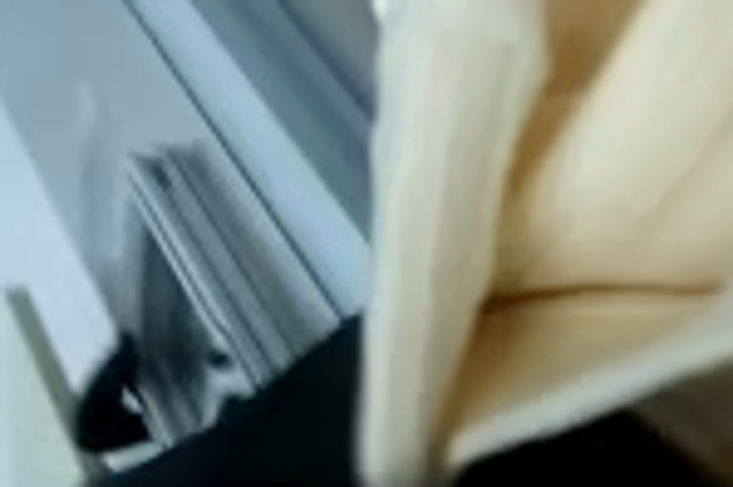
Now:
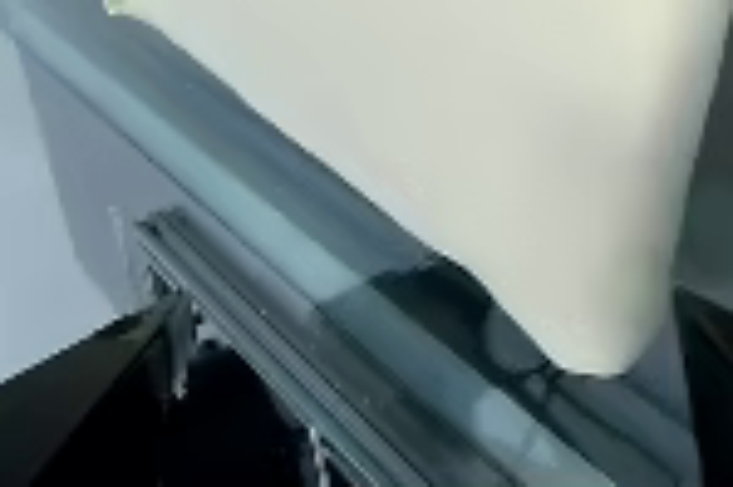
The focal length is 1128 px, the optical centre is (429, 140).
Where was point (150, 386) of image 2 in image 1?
on the gripper
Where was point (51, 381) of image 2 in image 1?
on the gripper
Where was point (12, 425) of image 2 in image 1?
on the gripper
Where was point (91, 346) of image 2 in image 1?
on the gripper
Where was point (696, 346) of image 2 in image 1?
on the gripper
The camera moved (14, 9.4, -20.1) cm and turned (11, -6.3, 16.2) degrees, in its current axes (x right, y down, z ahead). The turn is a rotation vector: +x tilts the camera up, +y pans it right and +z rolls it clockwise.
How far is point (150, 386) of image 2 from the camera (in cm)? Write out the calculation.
Same point in image 1: it moves with the camera, so can't triangulate
Depth by eye ≈ 17.4 cm
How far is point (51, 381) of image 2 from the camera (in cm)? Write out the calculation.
Same point in image 1: it moves with the camera, so can't triangulate
Depth by eye ≈ 15.7 cm
